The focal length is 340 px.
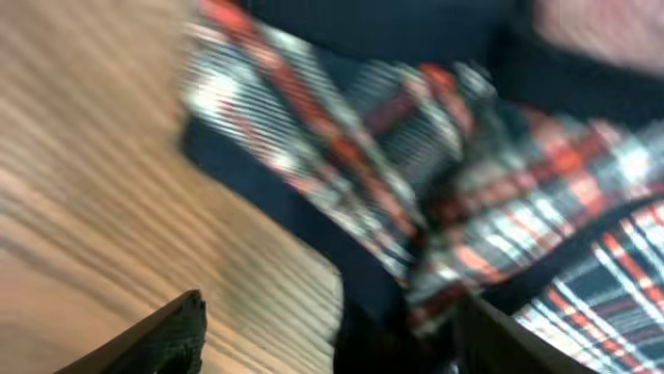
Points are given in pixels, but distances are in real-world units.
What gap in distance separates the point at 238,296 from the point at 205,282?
17mm

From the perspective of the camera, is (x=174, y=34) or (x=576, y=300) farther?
(x=576, y=300)

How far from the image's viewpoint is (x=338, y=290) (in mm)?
168

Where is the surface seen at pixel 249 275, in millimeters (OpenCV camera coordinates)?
(-39, 41, 159)

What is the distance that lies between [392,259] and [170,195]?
0.096 m

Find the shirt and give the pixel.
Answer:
[436, 165]

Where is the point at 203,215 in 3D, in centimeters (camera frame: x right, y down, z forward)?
(-5.4, 1.1, 14.1)

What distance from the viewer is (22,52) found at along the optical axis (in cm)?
10.7

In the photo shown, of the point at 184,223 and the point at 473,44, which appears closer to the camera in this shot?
the point at 473,44

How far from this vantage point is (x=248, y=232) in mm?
147

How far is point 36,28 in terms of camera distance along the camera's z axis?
10.4 cm

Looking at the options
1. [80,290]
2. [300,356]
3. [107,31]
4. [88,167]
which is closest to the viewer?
[107,31]

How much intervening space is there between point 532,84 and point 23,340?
256mm

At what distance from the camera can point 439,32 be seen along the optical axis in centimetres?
11.0

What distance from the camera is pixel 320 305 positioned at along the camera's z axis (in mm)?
172

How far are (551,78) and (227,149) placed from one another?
11.6 cm

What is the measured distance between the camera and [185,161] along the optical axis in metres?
0.129

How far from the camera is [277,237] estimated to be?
0.149 meters
